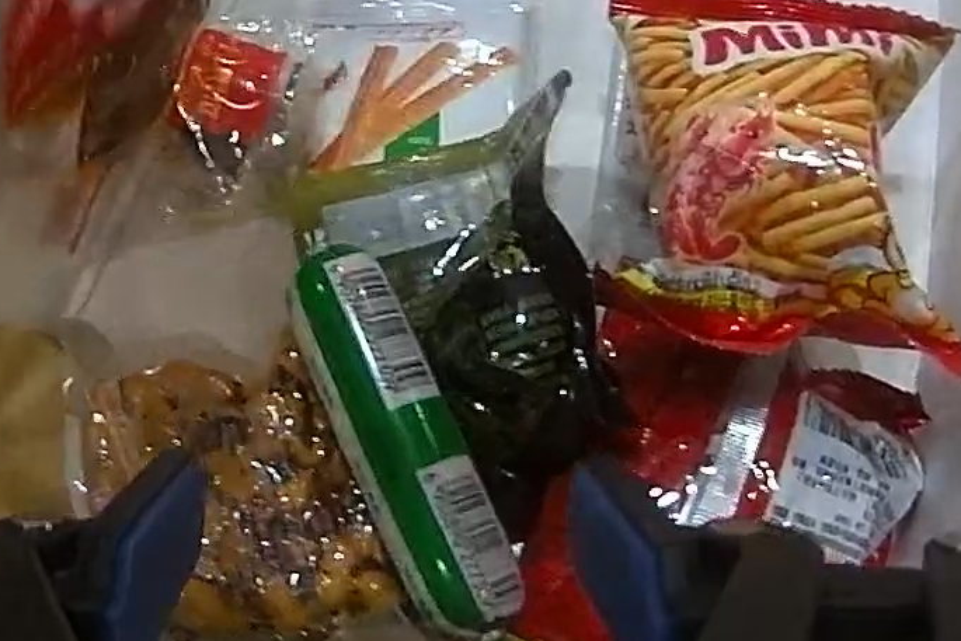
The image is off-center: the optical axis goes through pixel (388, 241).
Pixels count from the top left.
Can you work out the 3D position of the green packet relative to the camera? Please use x right, y forward, z up and give the numbers in cm. (0.4, 19.7, -4.7)
